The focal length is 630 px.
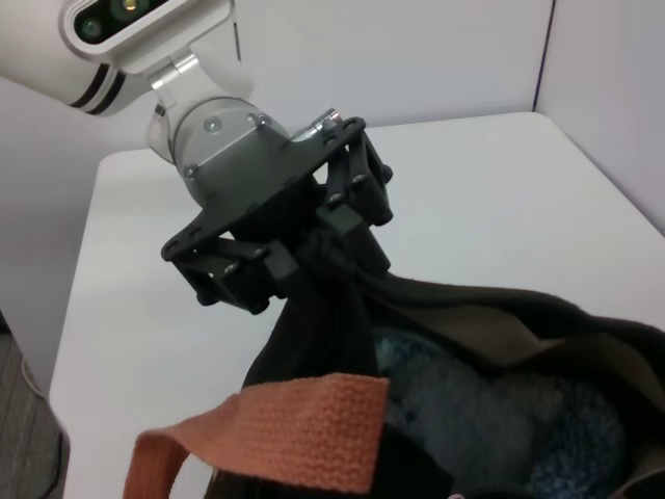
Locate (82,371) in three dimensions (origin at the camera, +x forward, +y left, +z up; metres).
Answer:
(0.525, 0.212, -0.099)

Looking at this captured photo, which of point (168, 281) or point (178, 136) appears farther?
point (168, 281)

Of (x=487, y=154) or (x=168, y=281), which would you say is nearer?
(x=168, y=281)

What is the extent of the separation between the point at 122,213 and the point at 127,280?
11.7cm

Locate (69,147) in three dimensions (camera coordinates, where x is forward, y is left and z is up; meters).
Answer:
(0.788, 0.336, 0.130)

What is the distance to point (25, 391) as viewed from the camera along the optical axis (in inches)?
60.29

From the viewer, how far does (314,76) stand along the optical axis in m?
0.80

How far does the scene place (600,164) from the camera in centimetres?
74.9

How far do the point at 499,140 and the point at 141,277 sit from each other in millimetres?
472

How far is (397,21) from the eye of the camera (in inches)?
30.41

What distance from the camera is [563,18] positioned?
773 millimetres

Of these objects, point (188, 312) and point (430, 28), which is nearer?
point (188, 312)

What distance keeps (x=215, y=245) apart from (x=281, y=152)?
0.05m

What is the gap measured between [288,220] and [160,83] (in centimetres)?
13.7

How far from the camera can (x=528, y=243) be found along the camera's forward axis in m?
0.64

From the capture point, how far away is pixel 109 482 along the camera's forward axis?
44.4 centimetres

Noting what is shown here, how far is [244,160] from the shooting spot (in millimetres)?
262
